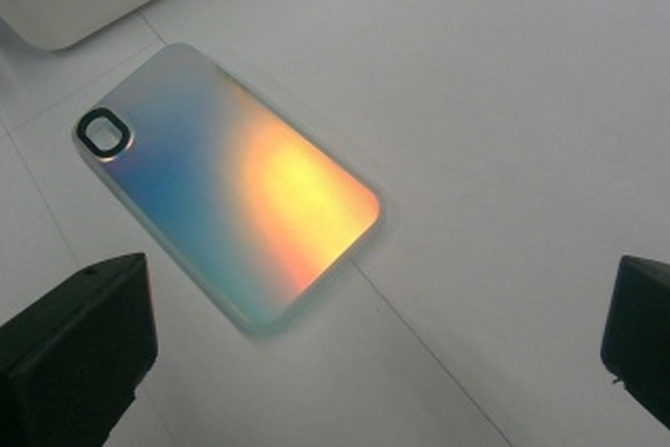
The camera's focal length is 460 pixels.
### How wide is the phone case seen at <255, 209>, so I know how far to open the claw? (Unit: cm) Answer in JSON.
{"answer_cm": 7.6}

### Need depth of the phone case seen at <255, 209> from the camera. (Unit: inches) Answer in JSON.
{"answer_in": 7.6}

